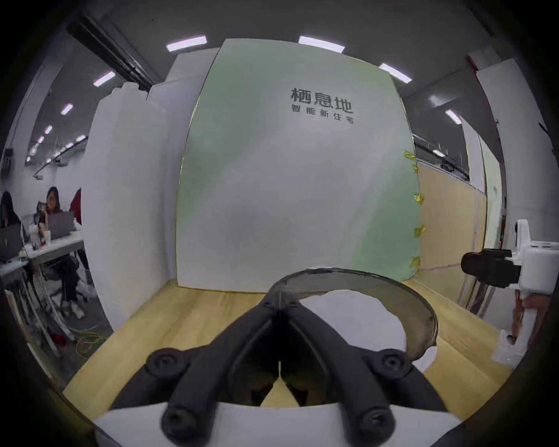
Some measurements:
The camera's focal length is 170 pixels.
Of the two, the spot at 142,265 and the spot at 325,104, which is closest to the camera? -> The spot at 142,265.
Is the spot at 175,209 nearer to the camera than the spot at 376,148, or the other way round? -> The spot at 175,209.
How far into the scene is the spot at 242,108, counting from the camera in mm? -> 570 millimetres.
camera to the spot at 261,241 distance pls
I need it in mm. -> 585 millimetres.
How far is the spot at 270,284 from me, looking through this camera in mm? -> 588 millimetres.
